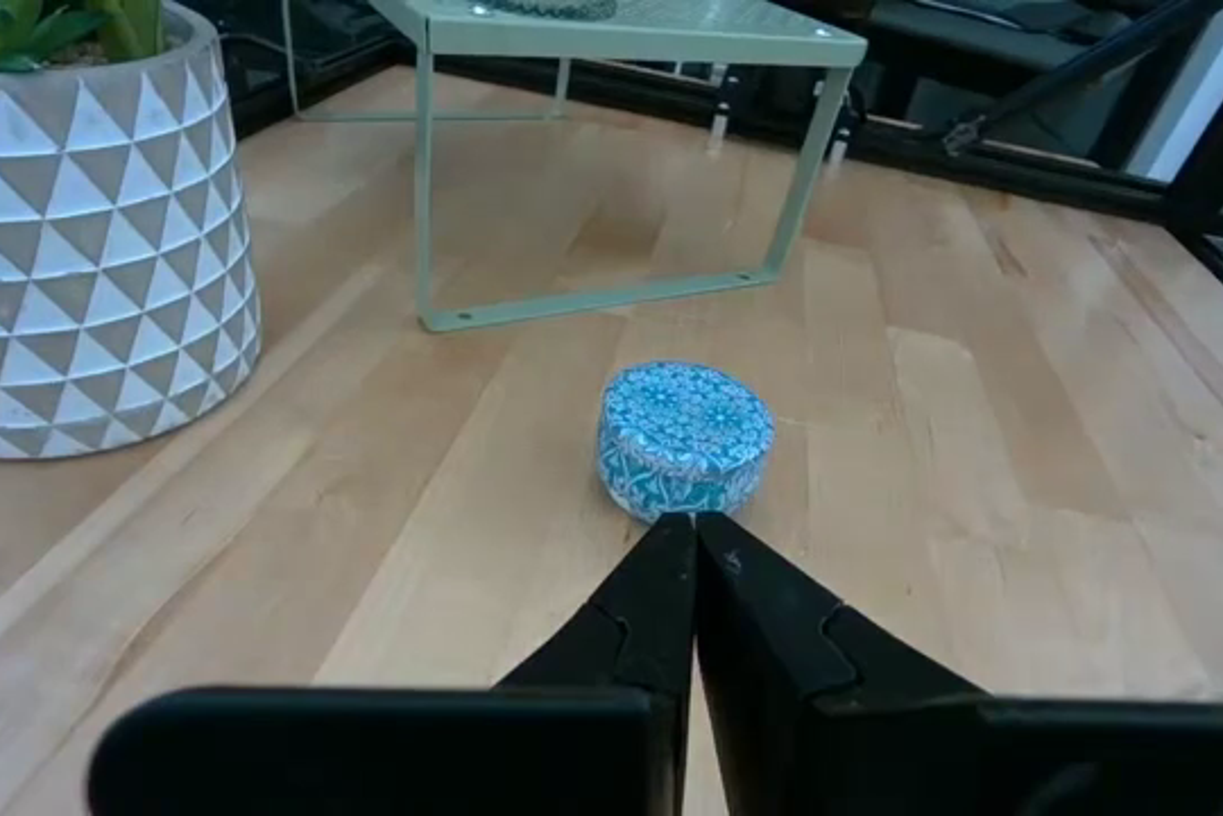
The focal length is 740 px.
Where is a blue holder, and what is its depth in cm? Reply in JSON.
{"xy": [687, 422], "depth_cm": 25.7}
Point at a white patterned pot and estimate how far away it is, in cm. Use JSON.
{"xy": [78, 307], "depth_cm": 22.1}
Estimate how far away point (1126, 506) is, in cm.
32.0
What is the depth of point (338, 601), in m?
0.223
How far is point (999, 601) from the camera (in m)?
0.265
